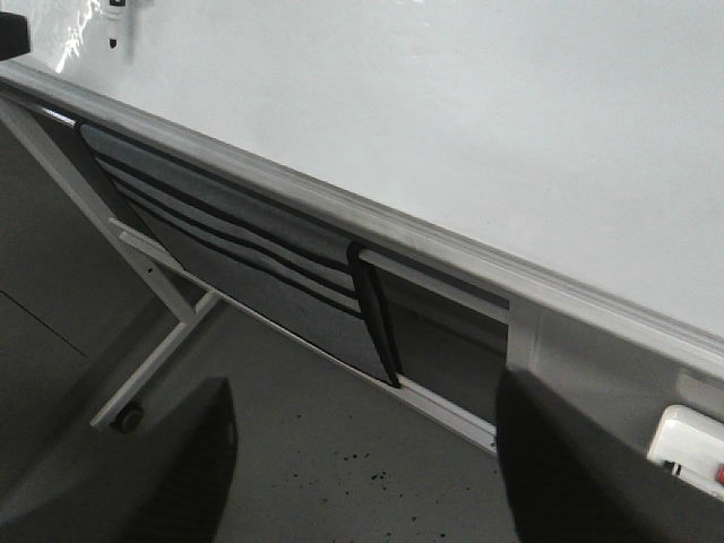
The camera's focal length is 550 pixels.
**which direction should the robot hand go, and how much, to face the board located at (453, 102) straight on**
1.8 in right / 1.8 in up

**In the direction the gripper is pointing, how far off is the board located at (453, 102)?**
7.6 in

